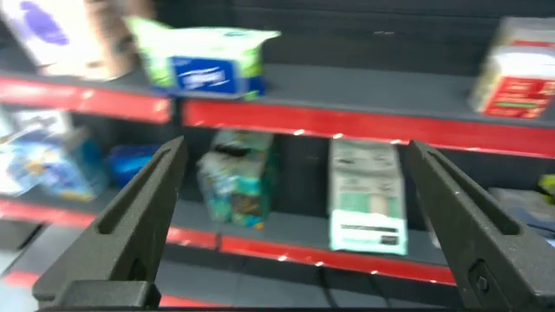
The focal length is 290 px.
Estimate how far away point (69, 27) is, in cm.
41.2
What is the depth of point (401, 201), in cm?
67.4
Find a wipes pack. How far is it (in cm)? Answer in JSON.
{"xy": [201, 60], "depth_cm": 37.8}
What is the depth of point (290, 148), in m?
0.832
